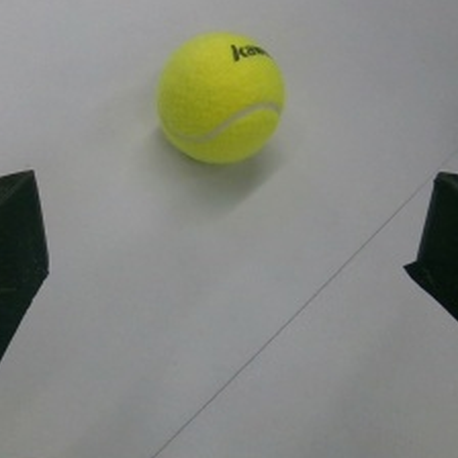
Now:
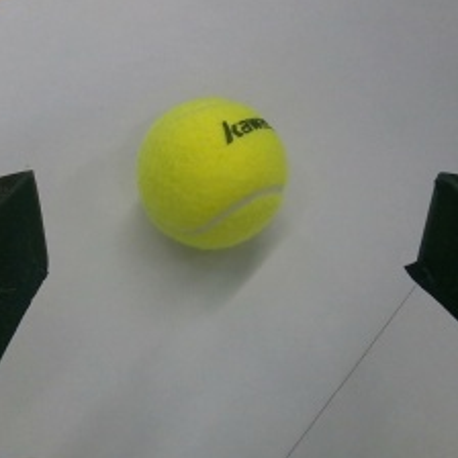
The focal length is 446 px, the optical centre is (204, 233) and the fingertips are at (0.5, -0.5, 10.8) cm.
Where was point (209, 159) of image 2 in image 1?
[219, 72]
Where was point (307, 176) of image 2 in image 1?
[304, 122]
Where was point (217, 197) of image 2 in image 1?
[225, 104]
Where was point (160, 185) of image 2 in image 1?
[177, 95]
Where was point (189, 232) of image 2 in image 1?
[199, 138]
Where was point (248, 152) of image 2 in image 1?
[251, 69]
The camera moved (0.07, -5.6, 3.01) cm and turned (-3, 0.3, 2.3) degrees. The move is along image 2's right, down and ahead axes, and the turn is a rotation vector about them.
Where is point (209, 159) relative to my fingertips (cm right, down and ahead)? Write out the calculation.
In image 1: (219, 72)
Lens distortion: small
With the camera's turn undone = (219, 72) rotated by (3, -0.3, -2.3) degrees = (210, 45)
Shift in y = 45 - 159 = -114 px
Pixels from centre = 45 - 233 = -188 px
Depth = (focal length * move down - pixels from centre * move ahead) / shift = (446 * (-5.6) - (-188) * 3.01) / (-114) = (-2497.6 - (-565.88)) / (-114) = -1931.72 / (-114) = 16.9 cm
Right of the camera = (x - centre x) * depth / focal length = (209 - 204) * 16.9 / 446 = 0.2 cm
Down from the camera = (y - centre y) * depth / focal length = (159 - 233) * 16.9 / 446 = -2.8 cm
From the fingertips = (right, down, depth) - fingertips = (0.2, -2.8, 16.9) - (0.5, -0.5, 10.8) = (-0.3, -2.3, 6.1) cm
Between the fingers? no
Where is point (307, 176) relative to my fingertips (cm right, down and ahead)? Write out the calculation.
In image 1: (304, 122)
Lens distortion: small
With the camera's turn undone = (304, 122) rotated by (3, -0.3, -2.3) degrees = (298, 93)
Shift in y = 93 - 176 = -83 px
Pixels from centre = 93 - 233 = -140 px
Depth = (focal length * move down - pixels from centre * move ahead) / shift = (446 * (-5.6) - (-140) * 3.01) / (-83) = (-2497.6 - (-421.4)) / (-83) = -2076.2 / (-83) = 25.0 cm
Right of the camera = (x - centre x) * depth / focal length = (307 - 204) * 25.0 / 446 = 5.8 cm
Down from the camera = (y - centre y) * depth / focal length = (176 - 233) * 25.0 / 446 = -3.2 cm
From the fingertips = (right, down, depth) - fingertips = (5.8, -3.2, 25.0) - (0.5, -0.5, 10.8) = (5.3, -2.7, 14.2) cm
Between the fingers? no
